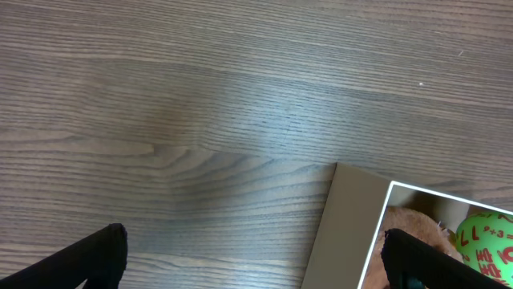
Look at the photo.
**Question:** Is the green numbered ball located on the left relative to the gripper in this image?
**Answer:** No

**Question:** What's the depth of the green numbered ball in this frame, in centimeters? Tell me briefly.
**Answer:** The green numbered ball lies at roughly 22.8 centimeters from the camera.

